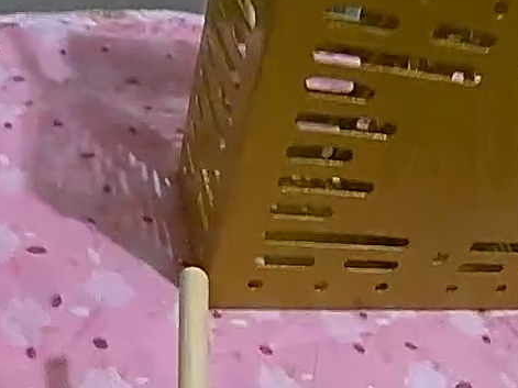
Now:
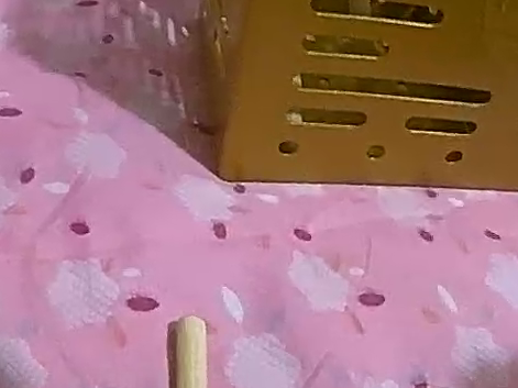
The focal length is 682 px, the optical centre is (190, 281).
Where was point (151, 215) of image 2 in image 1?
[152, 336]
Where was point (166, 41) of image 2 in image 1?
[154, 191]
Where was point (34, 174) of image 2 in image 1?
[61, 300]
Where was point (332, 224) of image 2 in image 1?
[288, 342]
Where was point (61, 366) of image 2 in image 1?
out of view
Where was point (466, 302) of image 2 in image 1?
out of view
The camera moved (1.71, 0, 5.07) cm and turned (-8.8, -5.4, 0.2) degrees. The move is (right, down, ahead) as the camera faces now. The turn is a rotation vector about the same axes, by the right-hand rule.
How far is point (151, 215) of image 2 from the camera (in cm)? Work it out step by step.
In image 1: (152, 336)
Lens distortion: small
With the camera's turn undone = (152, 336) rotated by (8.8, 5.4, -0.2) degrees = (216, 231)
Disparity in x = 216 - 151 = 65 px
Pixels from centre = 216 - 190 = 26 px
Depth = (focal length * move right - pixels from centre * move ahead) / disparity = (682 * 1.71 - 26 * 5.07) / 65 = (1166.22 - 131.82) / 65 = 1034.4 / 65 = 15.9 cm
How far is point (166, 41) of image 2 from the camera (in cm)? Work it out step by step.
In image 1: (154, 191)
Lens distortion: too large to triangulate
Depth ≈ 19.5 cm
